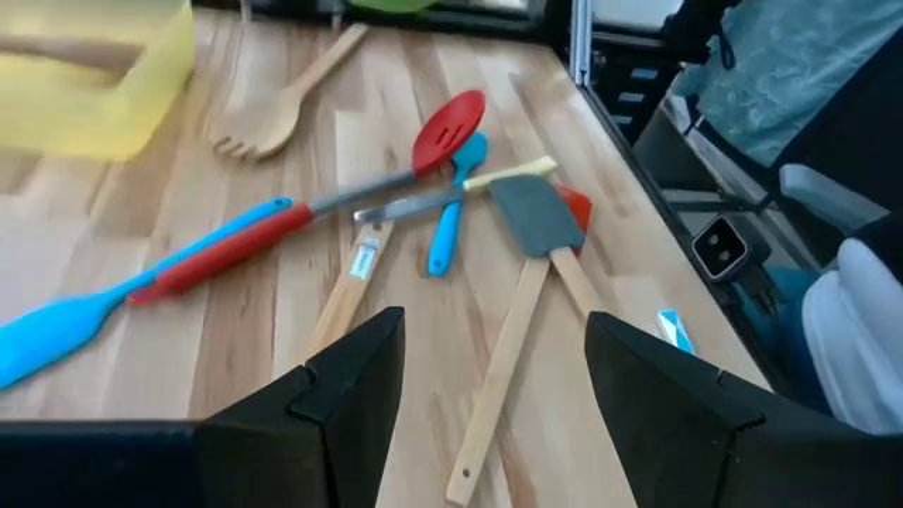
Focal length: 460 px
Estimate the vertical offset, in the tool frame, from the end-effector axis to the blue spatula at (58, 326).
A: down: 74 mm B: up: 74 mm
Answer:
A
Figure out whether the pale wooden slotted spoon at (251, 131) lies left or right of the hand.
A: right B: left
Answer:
B
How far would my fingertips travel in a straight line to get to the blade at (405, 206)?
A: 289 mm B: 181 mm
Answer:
A
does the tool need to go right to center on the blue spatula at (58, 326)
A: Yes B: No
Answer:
B
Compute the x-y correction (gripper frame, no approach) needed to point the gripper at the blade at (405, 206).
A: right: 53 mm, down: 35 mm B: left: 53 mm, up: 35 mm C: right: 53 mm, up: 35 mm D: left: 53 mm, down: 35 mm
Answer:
D
